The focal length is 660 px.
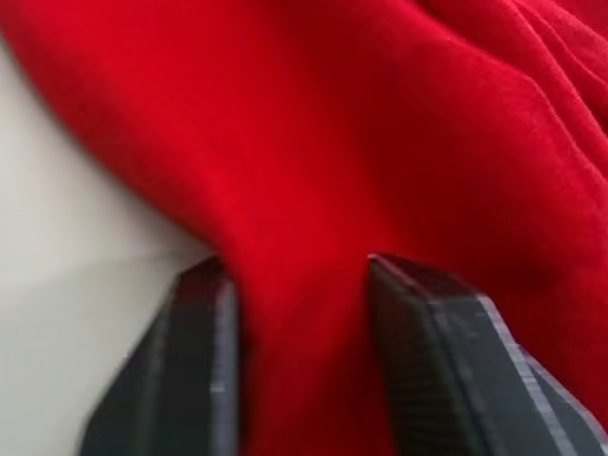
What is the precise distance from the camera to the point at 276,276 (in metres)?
0.092

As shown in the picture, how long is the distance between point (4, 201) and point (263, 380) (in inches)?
2.12

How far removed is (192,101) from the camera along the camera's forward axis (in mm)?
104

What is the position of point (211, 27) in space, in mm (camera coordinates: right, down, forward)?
(-17, -36, 116)

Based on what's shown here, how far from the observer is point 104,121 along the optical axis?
102 millimetres

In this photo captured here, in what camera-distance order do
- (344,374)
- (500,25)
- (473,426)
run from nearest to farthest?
(473,426) < (344,374) < (500,25)

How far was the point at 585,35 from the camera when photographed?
0.141 metres

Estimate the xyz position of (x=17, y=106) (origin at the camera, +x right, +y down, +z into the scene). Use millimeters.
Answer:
(-51, -22, 112)

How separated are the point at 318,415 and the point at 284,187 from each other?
37mm

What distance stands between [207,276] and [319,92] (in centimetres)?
4.9

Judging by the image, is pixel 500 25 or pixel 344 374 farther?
pixel 500 25

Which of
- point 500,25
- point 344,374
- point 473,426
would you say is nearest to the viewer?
point 473,426

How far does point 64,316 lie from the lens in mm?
97

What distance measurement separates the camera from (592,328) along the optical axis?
0.312 ft

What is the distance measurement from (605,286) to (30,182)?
90 mm

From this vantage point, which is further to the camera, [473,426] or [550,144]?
[550,144]

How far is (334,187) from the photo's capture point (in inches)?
4.28

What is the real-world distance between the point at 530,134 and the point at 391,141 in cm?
2.1

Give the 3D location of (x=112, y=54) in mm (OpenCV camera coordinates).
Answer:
(-31, -29, 105)

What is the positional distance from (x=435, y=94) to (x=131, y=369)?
6.6cm

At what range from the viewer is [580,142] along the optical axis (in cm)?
12.0

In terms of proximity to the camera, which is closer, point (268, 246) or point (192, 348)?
point (192, 348)

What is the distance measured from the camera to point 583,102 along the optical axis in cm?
13.4
